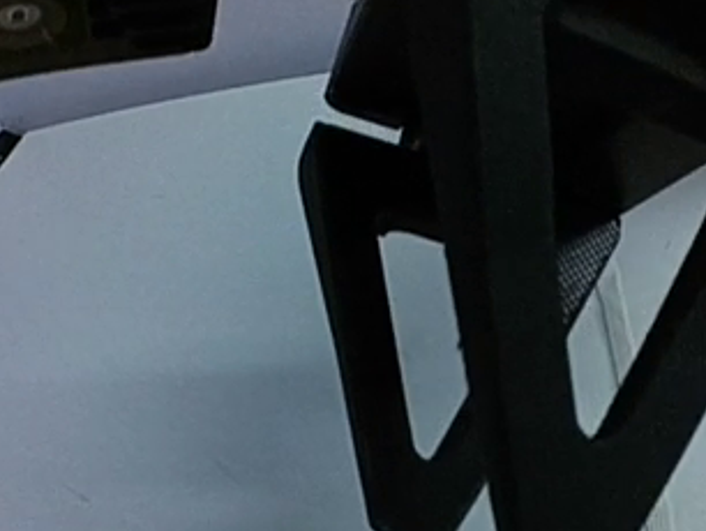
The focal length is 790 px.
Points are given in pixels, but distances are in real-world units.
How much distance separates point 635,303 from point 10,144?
2.014ft

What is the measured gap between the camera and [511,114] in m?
0.083

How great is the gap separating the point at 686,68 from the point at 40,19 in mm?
95

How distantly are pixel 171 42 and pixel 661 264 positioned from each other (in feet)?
0.962

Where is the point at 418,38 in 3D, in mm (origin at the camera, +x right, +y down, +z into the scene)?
(8, -28, 93)

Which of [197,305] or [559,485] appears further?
[197,305]

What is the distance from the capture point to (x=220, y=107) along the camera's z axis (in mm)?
599

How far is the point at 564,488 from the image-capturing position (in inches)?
3.25

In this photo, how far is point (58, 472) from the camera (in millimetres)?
356

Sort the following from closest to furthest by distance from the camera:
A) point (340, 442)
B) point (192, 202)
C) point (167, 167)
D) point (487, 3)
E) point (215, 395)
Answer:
1. point (487, 3)
2. point (340, 442)
3. point (215, 395)
4. point (192, 202)
5. point (167, 167)

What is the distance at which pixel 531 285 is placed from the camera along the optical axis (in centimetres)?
8.3

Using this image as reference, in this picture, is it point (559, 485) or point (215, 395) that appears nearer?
point (559, 485)

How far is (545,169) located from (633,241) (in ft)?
1.033

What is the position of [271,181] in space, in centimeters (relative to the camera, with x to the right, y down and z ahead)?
(-5.2, -5.3, 49.7)

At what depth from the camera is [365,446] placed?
0.134 m

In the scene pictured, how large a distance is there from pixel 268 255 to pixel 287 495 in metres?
0.161

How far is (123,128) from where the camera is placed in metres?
0.619

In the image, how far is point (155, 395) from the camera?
0.379 metres

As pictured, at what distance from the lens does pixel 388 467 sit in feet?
0.440

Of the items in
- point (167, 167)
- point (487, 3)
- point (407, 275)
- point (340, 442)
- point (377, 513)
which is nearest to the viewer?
point (487, 3)

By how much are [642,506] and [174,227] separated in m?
0.432

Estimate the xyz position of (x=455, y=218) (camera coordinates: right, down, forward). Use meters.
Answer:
(0.011, -0.005, 0.087)

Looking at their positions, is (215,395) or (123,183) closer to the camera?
(215,395)
